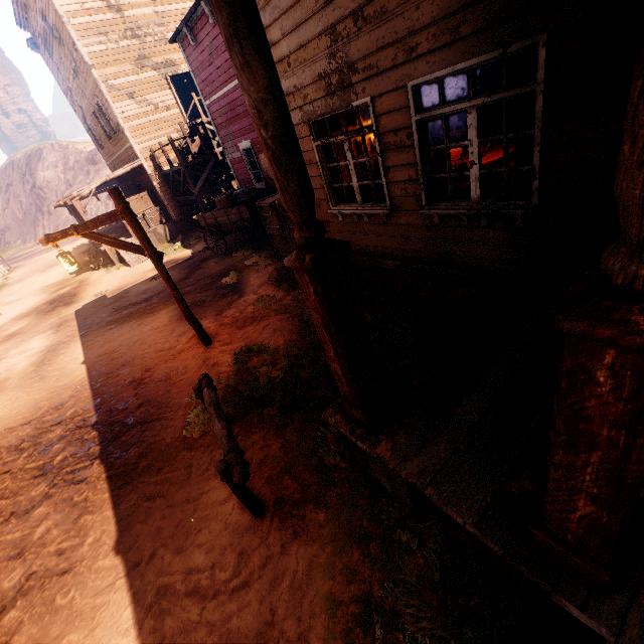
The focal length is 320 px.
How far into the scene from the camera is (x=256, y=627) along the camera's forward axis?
9.11 ft

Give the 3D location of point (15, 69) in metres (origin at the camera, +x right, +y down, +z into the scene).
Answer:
(-65.84, -54.16, 69.19)

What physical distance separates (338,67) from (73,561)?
22.9 ft

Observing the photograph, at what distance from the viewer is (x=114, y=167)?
22.5 meters

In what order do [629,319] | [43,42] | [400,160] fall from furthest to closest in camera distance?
[43,42], [400,160], [629,319]

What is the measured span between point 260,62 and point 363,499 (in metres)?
3.68

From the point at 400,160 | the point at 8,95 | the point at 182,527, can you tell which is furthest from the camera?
the point at 8,95

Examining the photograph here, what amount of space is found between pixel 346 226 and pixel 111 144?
69.1ft

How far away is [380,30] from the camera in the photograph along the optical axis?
3.63 metres

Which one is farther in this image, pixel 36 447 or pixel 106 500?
pixel 36 447

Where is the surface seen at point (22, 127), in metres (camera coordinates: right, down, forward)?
(-64.61, -42.03, 69.50)

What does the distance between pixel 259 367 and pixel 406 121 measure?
4.38 meters

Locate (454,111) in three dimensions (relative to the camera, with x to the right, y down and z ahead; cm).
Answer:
(147, -234, 357)

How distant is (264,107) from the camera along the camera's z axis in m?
1.67

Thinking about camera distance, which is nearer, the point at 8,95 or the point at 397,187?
the point at 397,187

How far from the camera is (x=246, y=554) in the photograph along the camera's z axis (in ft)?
10.8

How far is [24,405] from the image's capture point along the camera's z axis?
7.45m

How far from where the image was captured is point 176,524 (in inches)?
149

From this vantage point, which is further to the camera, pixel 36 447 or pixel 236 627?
pixel 36 447

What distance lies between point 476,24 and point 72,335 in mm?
12382

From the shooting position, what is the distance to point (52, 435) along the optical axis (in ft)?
20.0

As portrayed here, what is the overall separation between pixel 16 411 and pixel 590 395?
10167mm

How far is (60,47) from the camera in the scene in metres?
16.3
